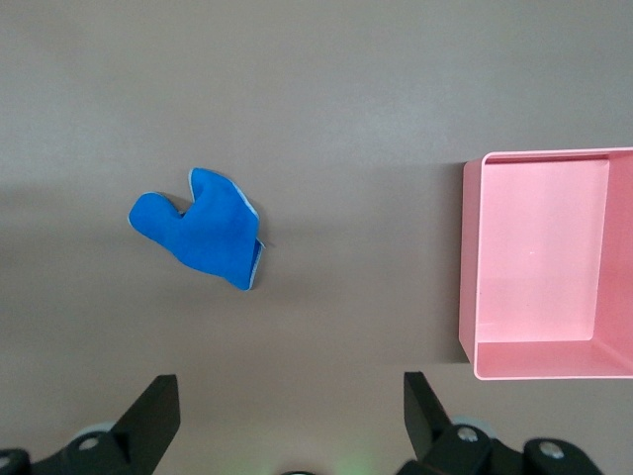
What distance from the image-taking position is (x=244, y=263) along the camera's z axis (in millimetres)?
610

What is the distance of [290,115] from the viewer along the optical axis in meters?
0.59

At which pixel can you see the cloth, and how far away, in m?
[203,239], 0.601 m

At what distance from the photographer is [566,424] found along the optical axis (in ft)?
2.17

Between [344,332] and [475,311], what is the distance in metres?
0.22

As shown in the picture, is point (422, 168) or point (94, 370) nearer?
point (422, 168)

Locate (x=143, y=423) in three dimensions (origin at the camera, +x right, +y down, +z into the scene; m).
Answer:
(-0.055, 0.058, 0.119)

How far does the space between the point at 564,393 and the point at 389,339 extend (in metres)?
0.32

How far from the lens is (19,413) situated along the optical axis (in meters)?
0.71

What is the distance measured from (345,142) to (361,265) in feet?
0.65

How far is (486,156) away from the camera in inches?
19.41

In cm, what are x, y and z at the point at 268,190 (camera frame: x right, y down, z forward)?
(-8.1, -7.8, 61.4)

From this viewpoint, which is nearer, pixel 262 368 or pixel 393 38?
pixel 393 38

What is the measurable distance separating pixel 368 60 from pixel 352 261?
31.0cm

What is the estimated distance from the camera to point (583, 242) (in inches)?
23.79

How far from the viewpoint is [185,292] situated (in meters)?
0.65

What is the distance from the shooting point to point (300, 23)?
0.56 m

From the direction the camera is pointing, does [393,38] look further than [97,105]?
No
